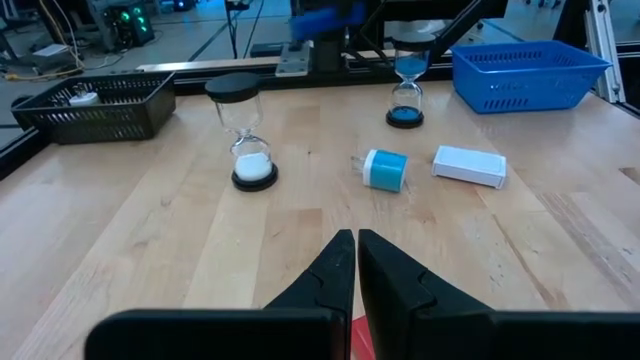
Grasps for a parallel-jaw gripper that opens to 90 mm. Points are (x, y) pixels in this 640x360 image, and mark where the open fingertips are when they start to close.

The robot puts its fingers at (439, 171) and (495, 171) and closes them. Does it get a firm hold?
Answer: No

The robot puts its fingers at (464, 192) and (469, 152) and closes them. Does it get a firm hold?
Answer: Yes

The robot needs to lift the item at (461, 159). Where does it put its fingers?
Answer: [[423, 166], [512, 174]]

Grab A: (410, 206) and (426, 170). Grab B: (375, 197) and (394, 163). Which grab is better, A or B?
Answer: B

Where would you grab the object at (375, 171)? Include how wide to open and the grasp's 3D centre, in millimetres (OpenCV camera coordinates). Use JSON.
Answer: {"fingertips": [[338, 184], [432, 183]], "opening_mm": 84, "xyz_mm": [56, 0, 293]}

